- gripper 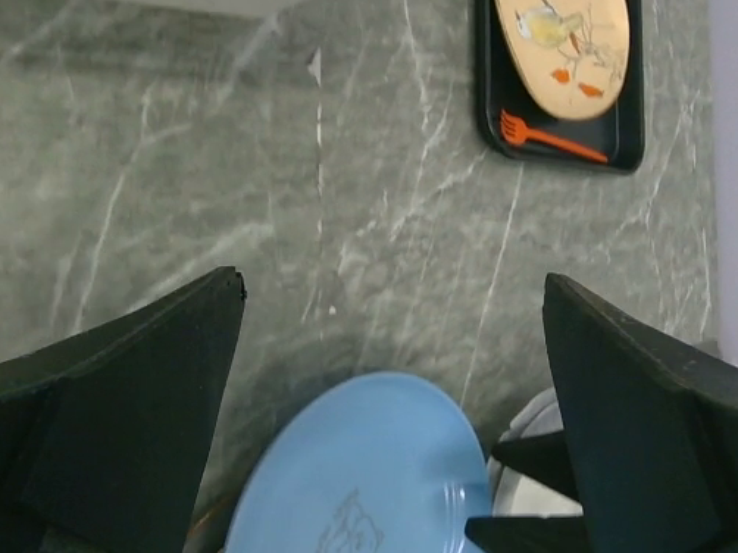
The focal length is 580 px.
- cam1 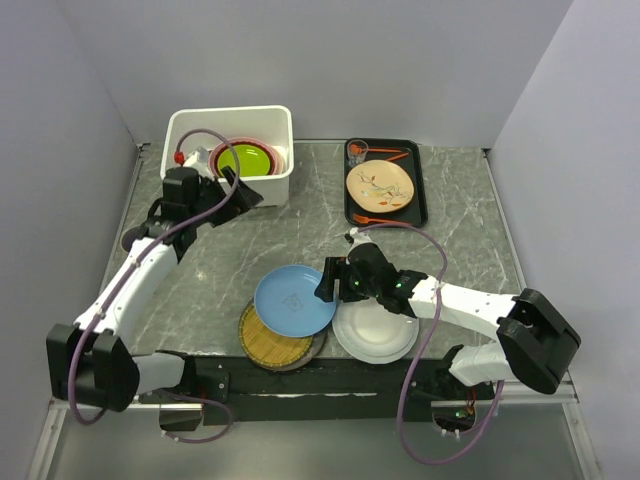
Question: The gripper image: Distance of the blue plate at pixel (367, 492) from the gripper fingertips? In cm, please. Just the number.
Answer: 25.9

